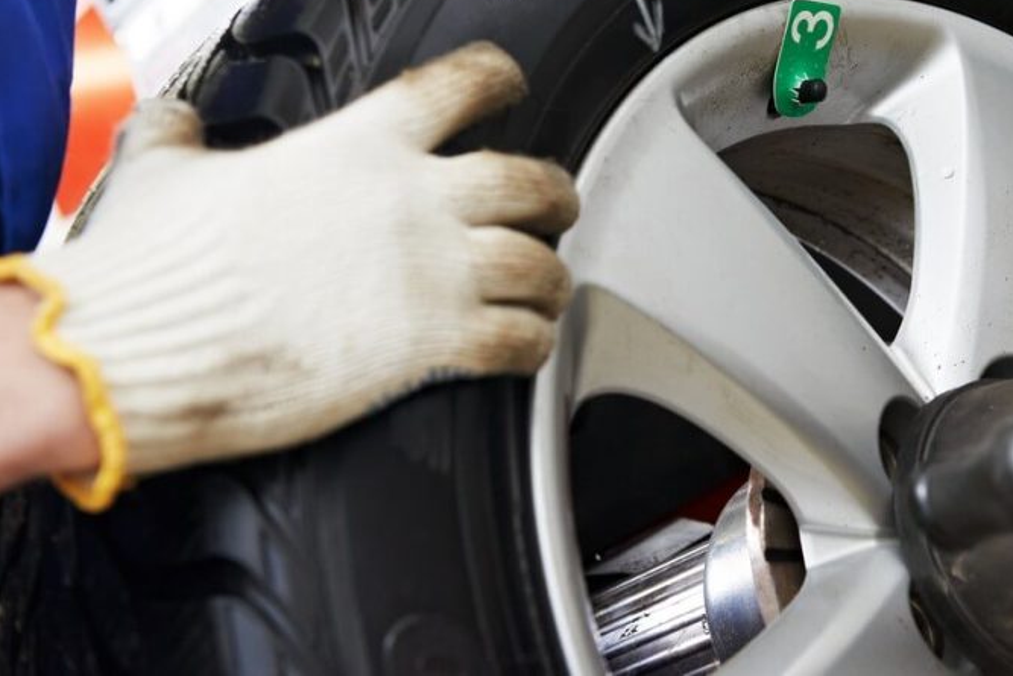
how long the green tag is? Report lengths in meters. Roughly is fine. around 0.05 m
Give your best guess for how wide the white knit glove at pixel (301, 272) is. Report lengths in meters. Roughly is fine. Around 0.11 m across.
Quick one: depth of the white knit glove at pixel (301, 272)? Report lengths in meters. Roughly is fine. The white knit glove at pixel (301, 272) sits about 0.71 m away.
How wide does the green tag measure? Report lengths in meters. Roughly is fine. Around 0.02 m across.
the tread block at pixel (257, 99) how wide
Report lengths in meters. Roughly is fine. I'd put it at 0.03 m.
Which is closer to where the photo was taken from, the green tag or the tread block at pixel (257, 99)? The tread block, by the look of it.
